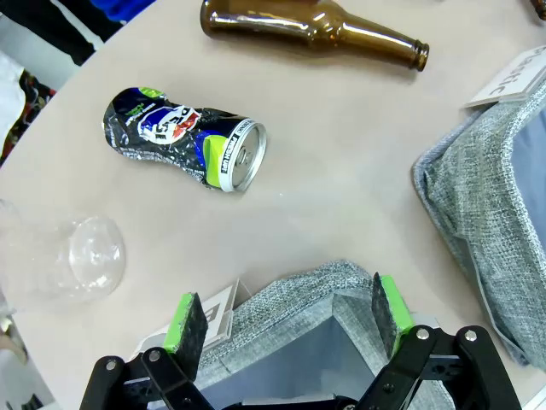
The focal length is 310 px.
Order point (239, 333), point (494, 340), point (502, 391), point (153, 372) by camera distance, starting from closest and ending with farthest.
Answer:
1. point (502, 391)
2. point (153, 372)
3. point (239, 333)
4. point (494, 340)

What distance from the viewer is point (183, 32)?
0.916ft

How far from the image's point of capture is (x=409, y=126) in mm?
236

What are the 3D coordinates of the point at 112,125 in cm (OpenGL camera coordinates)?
(-13.0, 6.8, -22.1)

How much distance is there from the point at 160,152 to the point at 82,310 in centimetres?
19.1

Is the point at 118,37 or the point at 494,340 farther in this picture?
the point at 118,37

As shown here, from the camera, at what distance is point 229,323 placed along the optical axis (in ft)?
0.59

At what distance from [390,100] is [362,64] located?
42 millimetres

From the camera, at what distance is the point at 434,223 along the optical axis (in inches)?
8.88

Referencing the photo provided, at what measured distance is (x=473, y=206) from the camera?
0.505 feet

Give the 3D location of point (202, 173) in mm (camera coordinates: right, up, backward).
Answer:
(-52, 26, -222)

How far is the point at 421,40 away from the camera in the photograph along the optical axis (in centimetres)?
24.1

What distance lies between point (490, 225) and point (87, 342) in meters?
0.36

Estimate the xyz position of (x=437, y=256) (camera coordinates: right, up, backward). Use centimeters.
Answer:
(13.2, -3.8, -22.3)

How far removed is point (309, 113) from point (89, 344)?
315 millimetres

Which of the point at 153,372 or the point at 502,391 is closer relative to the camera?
the point at 502,391

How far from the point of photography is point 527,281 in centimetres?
12.6

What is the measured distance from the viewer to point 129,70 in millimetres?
285

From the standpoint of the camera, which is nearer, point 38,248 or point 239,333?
point 239,333

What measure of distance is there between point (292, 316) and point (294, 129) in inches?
6.00

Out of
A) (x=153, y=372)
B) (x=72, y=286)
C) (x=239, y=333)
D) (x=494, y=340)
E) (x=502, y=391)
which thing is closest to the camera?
(x=502, y=391)

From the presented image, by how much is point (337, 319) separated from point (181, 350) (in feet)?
0.50

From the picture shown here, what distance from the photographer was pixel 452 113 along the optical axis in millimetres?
231
